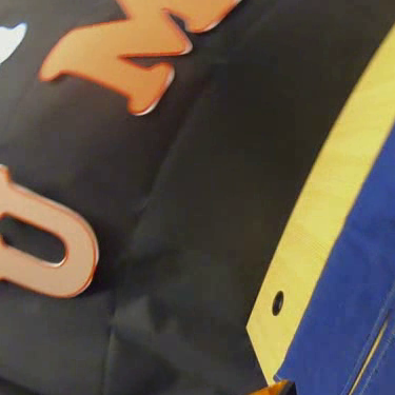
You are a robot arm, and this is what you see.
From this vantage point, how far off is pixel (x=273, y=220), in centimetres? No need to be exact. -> About 72 cm
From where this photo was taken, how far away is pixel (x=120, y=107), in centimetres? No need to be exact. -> About 63 cm
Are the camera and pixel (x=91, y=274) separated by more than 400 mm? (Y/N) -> Y
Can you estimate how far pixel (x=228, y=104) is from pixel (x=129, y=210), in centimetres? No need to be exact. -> About 29 cm
